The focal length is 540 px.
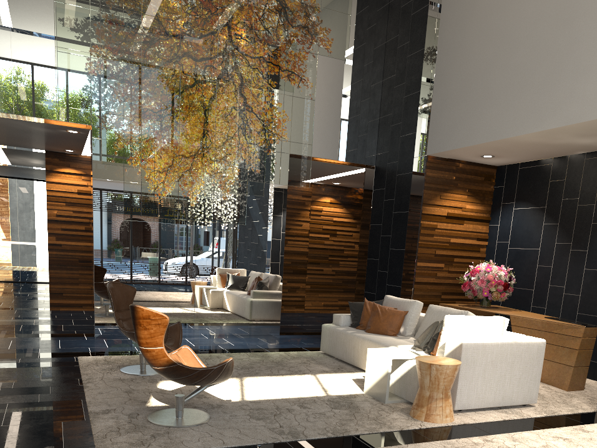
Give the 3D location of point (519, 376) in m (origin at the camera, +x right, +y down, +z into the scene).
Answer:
(2.10, 1.41, 4.92)

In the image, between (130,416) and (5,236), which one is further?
(5,236)

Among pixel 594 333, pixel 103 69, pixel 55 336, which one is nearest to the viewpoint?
pixel 594 333

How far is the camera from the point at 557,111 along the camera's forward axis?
19.9ft

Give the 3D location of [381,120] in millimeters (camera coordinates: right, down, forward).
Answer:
(1327, -1589, 9295)

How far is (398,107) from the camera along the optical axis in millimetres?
8866

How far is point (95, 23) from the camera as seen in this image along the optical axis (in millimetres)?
6773

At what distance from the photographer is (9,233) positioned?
15.2 metres

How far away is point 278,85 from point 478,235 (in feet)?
12.0

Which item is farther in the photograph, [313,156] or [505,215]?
[313,156]

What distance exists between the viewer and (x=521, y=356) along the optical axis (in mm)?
4922

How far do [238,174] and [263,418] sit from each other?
394cm

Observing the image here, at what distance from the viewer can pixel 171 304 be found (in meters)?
7.89

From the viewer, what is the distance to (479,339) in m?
4.78

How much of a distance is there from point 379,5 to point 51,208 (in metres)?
6.43

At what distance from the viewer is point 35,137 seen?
8.74 metres

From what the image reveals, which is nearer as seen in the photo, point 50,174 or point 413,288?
point 413,288

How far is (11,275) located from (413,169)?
12.0 m

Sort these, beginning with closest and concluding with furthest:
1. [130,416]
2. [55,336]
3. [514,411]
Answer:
1. [130,416]
2. [514,411]
3. [55,336]

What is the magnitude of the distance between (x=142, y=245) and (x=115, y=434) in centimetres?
441

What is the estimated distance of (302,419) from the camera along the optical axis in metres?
4.20

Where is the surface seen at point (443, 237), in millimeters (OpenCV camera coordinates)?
(2157, 209, 8187)

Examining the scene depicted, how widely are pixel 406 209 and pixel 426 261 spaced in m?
0.85
